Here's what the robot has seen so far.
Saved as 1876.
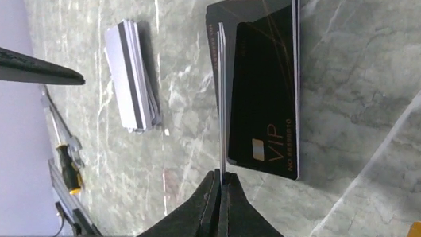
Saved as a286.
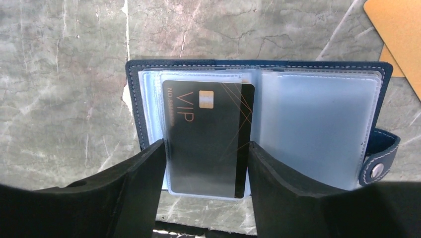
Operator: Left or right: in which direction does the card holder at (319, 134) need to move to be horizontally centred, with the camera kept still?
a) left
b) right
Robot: a
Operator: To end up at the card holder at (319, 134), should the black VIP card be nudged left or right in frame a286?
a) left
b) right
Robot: b
